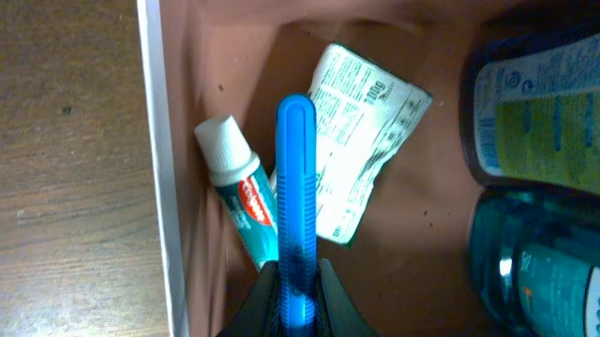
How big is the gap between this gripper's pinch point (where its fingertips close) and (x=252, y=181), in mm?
45

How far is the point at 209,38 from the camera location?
160mm

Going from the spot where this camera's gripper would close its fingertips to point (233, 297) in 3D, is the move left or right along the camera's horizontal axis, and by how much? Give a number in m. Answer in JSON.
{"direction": "left", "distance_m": 0.038}

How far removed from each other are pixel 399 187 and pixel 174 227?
5.22 inches

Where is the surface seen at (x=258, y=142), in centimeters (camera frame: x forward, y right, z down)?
(17.0, -2.4, -1.5)

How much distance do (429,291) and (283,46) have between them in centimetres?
17.4

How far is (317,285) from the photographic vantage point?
8.2 cm

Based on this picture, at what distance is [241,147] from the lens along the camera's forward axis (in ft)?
0.396

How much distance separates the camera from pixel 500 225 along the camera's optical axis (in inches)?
6.71

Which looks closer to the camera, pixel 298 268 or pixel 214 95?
pixel 298 268

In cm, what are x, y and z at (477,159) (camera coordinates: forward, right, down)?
(17.2, 10.1, -0.5)

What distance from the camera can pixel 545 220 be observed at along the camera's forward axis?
15.0 centimetres

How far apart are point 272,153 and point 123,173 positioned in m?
0.082

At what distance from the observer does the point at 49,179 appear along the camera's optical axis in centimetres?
16.3

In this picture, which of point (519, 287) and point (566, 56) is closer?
point (566, 56)

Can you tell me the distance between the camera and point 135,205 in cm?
16.9

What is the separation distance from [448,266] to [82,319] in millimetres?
223

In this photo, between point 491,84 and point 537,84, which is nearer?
point 537,84

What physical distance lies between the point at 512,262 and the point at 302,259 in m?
0.140

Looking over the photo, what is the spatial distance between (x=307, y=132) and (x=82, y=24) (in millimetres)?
154

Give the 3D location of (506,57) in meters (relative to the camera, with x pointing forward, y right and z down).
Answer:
(0.143, 0.098, -0.053)

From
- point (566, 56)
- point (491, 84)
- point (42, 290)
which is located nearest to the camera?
point (566, 56)

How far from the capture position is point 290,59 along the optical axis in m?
0.166

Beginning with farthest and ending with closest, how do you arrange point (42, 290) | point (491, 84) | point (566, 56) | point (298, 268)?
point (42, 290) → point (491, 84) → point (566, 56) → point (298, 268)

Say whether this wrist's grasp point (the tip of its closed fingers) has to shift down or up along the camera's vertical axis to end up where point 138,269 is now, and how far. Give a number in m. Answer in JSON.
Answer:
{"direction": "down", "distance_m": 0.024}

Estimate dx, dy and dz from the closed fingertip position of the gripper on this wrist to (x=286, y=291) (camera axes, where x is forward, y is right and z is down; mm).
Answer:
(-14, -3, -1)

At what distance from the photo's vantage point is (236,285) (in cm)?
17.6
